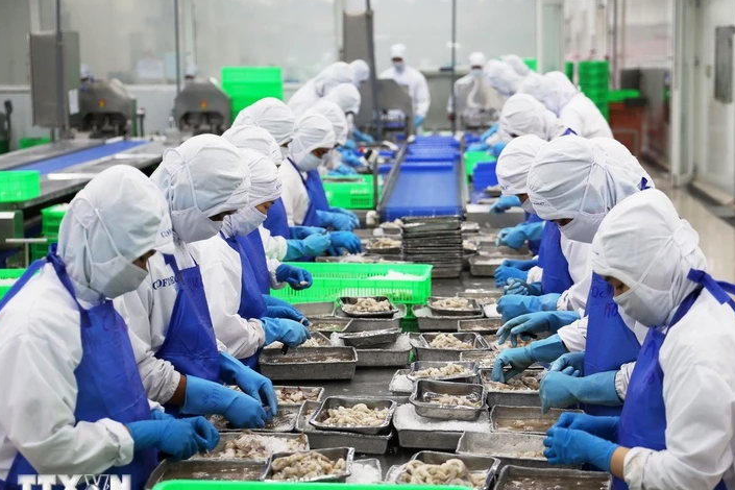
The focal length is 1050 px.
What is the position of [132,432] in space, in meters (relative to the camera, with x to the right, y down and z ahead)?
(-0.55, 0.44, 2.46)

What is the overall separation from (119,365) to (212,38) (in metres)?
14.1

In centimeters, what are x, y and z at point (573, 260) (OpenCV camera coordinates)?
(78, 6, 392)

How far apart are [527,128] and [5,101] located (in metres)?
9.18

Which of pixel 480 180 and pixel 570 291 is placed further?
pixel 480 180

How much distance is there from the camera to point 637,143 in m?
16.6

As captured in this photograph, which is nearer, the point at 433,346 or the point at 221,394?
the point at 221,394

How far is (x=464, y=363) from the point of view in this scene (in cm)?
352

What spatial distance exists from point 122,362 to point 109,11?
1396 cm

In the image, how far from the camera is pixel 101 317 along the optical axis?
2.42 m

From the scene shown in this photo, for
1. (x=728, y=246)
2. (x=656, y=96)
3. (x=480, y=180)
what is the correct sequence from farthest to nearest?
(x=656, y=96)
(x=728, y=246)
(x=480, y=180)

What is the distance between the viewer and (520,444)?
9.42ft

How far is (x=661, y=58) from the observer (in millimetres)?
17923

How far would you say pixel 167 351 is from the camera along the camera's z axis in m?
3.04

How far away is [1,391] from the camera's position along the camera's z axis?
7.30ft

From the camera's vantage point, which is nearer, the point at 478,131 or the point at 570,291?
the point at 570,291

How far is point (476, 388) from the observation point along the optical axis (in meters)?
3.27

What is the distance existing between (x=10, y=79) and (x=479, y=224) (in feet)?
36.1

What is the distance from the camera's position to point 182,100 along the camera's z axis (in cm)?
1139

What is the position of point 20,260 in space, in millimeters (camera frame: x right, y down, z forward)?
(-2053, 90, 6216)

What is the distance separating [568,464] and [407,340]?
128cm

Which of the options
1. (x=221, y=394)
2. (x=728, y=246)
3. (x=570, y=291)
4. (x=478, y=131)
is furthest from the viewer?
(x=478, y=131)

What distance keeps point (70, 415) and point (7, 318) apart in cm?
25
